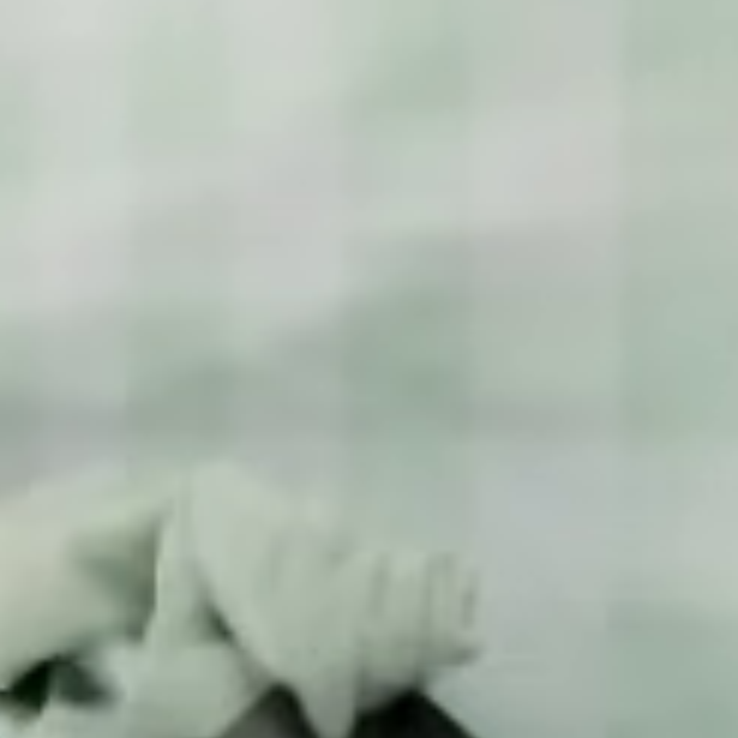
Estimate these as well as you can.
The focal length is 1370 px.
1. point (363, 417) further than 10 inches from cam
yes
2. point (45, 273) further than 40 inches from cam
no
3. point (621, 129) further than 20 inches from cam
no
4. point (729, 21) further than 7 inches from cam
yes
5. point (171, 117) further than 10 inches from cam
yes
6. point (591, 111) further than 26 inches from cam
no
